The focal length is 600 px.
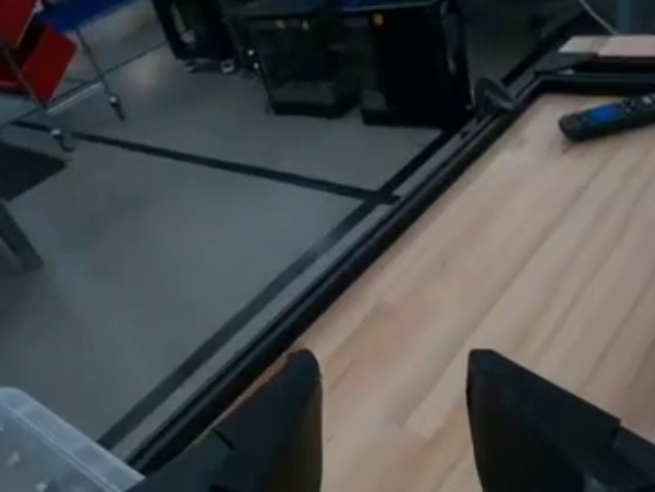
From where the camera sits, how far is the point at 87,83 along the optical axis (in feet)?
14.267

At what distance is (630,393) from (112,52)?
539.1cm

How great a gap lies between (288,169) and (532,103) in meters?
2.029

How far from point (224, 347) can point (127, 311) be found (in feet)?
1.706

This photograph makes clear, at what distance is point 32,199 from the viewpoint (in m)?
3.218

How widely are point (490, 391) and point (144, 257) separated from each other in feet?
8.051

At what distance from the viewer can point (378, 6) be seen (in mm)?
2504

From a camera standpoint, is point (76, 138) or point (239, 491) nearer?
point (239, 491)

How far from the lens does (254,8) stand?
123.67 inches

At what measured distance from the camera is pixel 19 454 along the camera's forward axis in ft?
1.041

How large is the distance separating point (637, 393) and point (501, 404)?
35.2cm

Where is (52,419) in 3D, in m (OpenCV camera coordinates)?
(-0.134, 0.084, 0.284)

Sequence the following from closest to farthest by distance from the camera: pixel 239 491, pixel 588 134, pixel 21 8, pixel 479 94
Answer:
pixel 239 491 < pixel 588 134 < pixel 479 94 < pixel 21 8

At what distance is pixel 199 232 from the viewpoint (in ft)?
8.091

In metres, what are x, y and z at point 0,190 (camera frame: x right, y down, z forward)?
(-1.894, -0.322, 3.456)

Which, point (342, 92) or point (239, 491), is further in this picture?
point (342, 92)

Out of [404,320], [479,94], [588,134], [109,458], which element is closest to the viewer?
[109,458]

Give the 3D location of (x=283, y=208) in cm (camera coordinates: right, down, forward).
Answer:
(-18.0, -15.1, 245.0)

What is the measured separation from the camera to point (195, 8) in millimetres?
3992

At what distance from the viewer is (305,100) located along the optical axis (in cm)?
312.6

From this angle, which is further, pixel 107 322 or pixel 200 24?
pixel 200 24

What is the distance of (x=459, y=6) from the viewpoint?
246.6 cm

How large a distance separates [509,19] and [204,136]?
6.089ft
